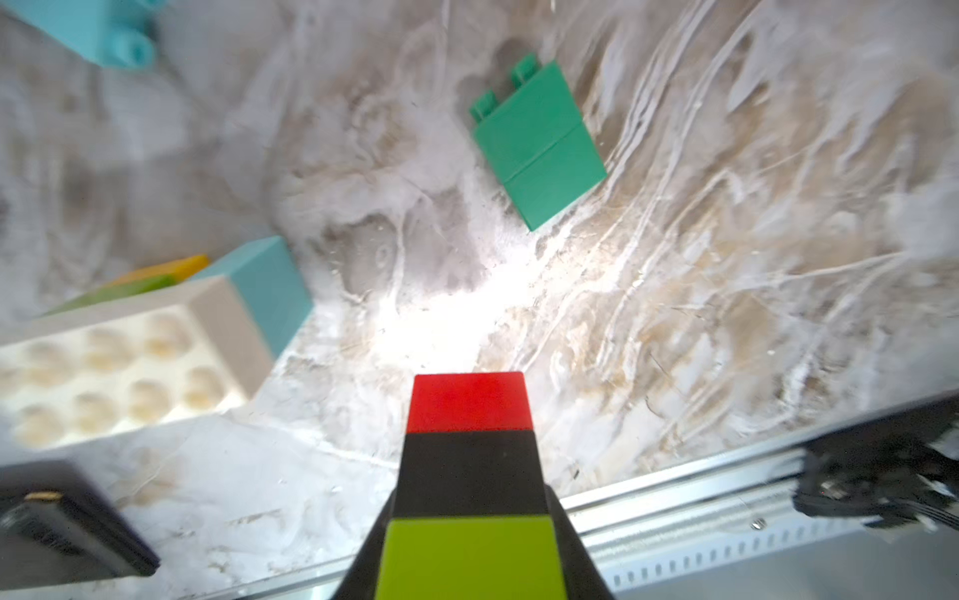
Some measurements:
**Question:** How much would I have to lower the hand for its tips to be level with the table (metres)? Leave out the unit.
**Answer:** 0.080

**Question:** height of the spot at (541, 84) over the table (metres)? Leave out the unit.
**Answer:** 0.015

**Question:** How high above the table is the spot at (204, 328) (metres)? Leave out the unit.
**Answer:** 0.057

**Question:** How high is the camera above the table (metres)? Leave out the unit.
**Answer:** 0.142

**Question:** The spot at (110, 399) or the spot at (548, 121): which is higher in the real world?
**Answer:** spot at (110, 399)

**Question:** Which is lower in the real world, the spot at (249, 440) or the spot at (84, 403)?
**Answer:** spot at (249, 440)

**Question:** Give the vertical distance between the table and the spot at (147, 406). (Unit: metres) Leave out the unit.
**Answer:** 0.062

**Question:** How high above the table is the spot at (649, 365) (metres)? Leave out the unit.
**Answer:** 0.000

